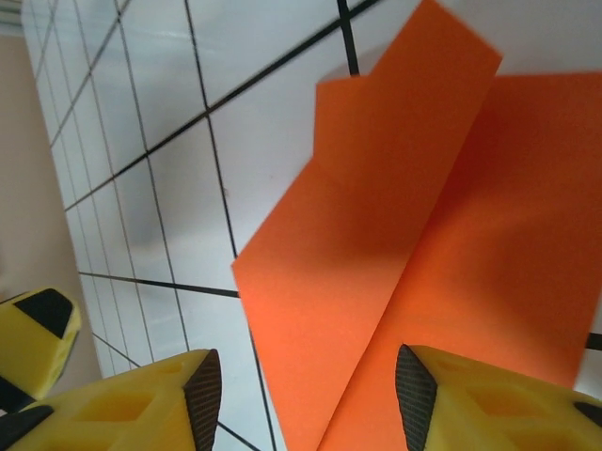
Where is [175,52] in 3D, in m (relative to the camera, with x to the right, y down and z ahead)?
(-0.072, -0.102, 0.211)

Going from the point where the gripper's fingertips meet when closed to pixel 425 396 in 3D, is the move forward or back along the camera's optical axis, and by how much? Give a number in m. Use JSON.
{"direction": "back", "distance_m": 0.020}

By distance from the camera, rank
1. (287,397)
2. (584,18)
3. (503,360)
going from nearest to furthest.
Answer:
(584,18) → (503,360) → (287,397)

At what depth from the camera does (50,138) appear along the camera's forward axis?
1.840ft

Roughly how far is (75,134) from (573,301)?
0.497 metres

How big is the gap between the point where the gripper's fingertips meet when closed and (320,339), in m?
0.037

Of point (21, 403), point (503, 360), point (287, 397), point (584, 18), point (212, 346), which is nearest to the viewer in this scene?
point (584, 18)

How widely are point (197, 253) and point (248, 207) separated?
7.4cm

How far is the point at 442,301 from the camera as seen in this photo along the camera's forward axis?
0.112 meters

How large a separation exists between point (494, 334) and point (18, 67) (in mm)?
757

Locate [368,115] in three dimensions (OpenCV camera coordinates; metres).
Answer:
(0.019, -0.033, 0.105)

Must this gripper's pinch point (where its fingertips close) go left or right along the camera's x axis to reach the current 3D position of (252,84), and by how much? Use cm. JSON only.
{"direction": "left", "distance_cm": 2.3}

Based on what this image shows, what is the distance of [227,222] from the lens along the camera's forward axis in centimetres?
20.2

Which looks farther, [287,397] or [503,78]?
[287,397]

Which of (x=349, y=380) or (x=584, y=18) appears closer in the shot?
(x=584, y=18)

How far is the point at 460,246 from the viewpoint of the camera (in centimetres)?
10.5

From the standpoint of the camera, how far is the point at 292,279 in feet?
0.401

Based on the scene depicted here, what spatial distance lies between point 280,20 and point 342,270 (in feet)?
0.326

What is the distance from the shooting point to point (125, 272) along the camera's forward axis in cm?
38.0

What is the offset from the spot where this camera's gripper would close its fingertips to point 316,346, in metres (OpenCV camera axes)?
(0.004, 0.007, 0.039)

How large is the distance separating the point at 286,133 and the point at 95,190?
1.126ft

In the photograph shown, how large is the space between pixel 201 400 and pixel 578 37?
0.111 metres

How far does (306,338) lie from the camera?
0.131 m

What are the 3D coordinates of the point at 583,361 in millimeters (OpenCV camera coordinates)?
(67, 31, 88)

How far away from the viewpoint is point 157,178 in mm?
266

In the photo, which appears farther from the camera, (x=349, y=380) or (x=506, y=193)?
(x=349, y=380)

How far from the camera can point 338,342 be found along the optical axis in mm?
129
